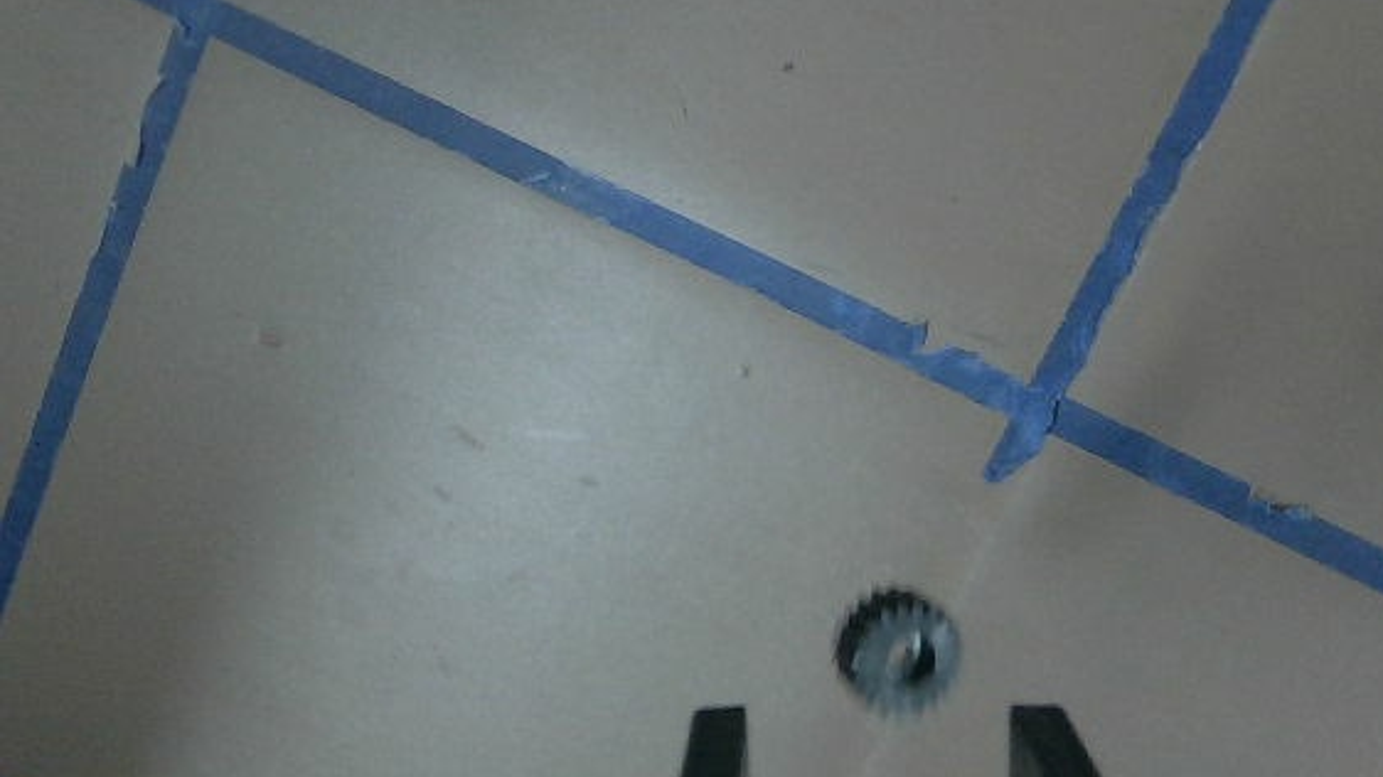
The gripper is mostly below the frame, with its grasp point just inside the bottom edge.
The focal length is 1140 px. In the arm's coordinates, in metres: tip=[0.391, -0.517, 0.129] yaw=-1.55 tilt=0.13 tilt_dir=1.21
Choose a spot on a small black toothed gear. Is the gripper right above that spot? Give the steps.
Small black toothed gear: pixel (899, 647)
Where the gripper would land: (905, 553)
Gap right in the picture ≈ -0.002 m
Gap up in the picture ≈ -0.025 m
Picture right, in the arm's axes = (cos(yaw), sin(yaw)) = (cos(-1.55), sin(-1.55)) = (0.021, -1.000)
Picture up, in the arm's axes = (-sin(yaw), cos(yaw)) = (1.000, 0.021)
Move = gap right × picture right + gap up × picture up = -0.002 × (0.021, -1.000) + (-0.025) × (1.000, 0.021) = (-0.025, 0.001) m
Target = tip + move = (0.391, -0.517) + (-0.025, 0.001) = (0.366, -0.516) m
Length of the move = √((-0.025)² + 0.001²) = 0.025 m
Lined up (within 0.02 m)? 0.025 ≥ 0.02, so no
